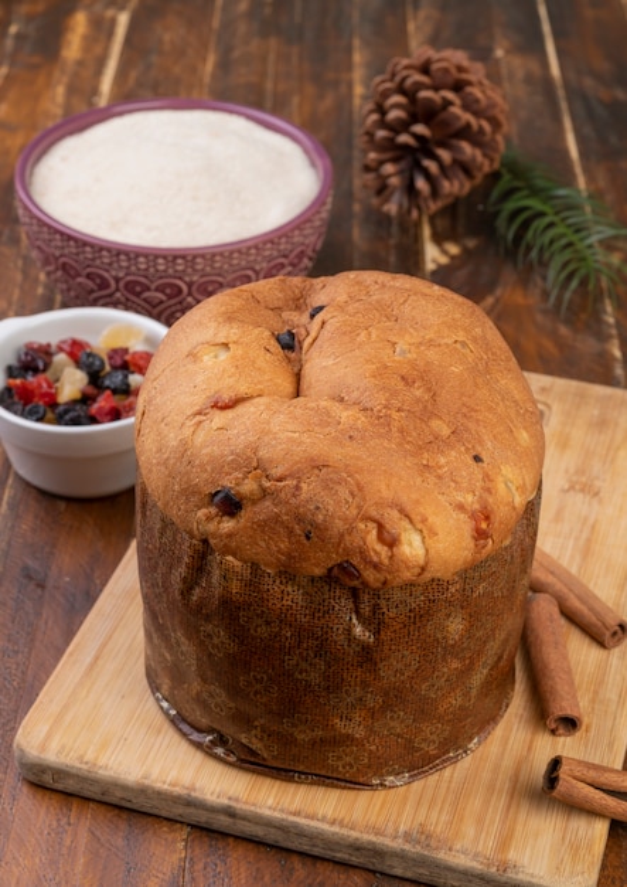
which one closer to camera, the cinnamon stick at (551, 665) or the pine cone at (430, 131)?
The cinnamon stick.

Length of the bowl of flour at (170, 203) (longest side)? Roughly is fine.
Around 17 cm.

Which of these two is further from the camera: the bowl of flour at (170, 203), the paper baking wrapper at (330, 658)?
The bowl of flour.

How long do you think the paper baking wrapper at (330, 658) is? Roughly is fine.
Around 15 cm.

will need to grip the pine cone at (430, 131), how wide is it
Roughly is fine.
Around 8 cm.

